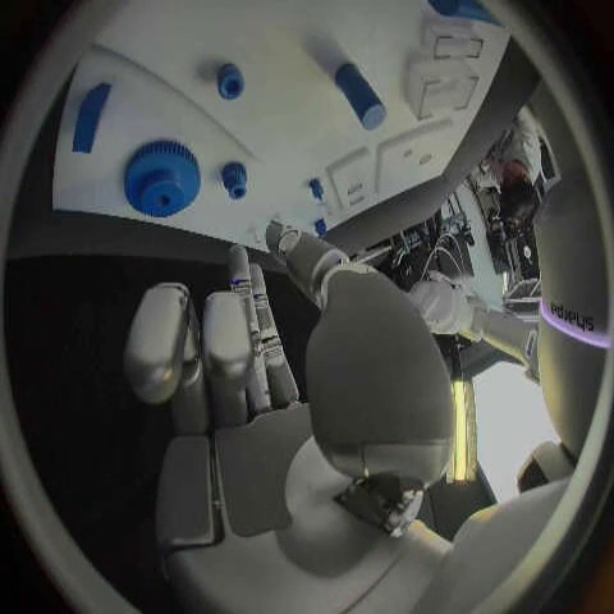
How far back from the lens is point (204, 197)?
(1) 0.140 metres
(2) 0.591 metres
(3) 0.287 metres
(4) 1.215 metres
1
How far back from the lens is the blue gear near (163, 177)?
(1) 0.268 metres
(2) 0.081 metres
(3) 0.121 metres
(4) 0.180 metres
2
How far back from the lens is point (417, 156)?
(1) 0.173 metres
(2) 0.100 metres
(3) 0.057 metres
(4) 0.033 metres
1
How far back from the lens is point (339, 169)?
(1) 0.081 metres
(2) 0.171 metres
(3) 0.038 metres
2
How far back from the lens is point (209, 196)?
(1) 0.066 metres
(2) 0.303 metres
(3) 0.031 metres
(4) 0.142 metres
4
